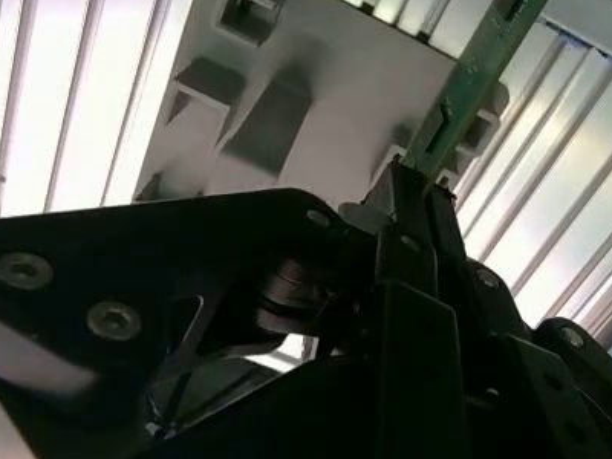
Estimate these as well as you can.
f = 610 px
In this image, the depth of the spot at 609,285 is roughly 0.458 meters.
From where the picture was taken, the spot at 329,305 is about 0.119 meters away.
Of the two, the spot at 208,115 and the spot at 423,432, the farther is the spot at 208,115.
